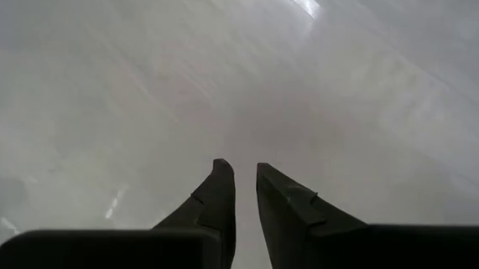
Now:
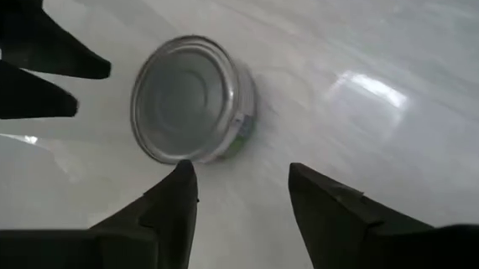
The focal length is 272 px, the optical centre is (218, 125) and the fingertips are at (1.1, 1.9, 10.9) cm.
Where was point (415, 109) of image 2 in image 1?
[325, 18]
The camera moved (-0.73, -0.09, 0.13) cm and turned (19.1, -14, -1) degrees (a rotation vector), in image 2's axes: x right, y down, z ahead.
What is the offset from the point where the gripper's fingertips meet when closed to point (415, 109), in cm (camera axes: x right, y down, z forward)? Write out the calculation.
In image 1: (325, 18)
Lens distortion: small, but the parallax is too slight for a reliable depth
Estimated depth ≈ 13.5 cm
Right of the camera = (x − centre x) × depth / focal length = (415 − 218) × 13.5 / 272 = 9.8 cm
Down from the camera = (y − centre y) × depth / focal length = (109 − 125) × 13.5 / 272 = -0.8 cm
Offset = (right, down, depth) − fingertips = (9.8, -0.8, 13.5) − (1.1, 1.9, 10.9) = (8.7, -2.7, 2.6) cm
If I closed now, would that point be between the fingertips? no
